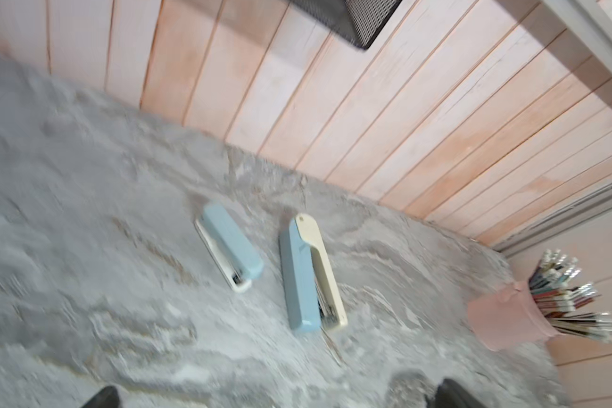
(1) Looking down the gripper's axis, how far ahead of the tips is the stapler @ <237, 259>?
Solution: roughly 0.234 meters
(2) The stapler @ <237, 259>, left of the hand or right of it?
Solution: left
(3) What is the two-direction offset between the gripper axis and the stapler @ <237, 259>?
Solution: left by 0.046 meters / down by 0.113 meters
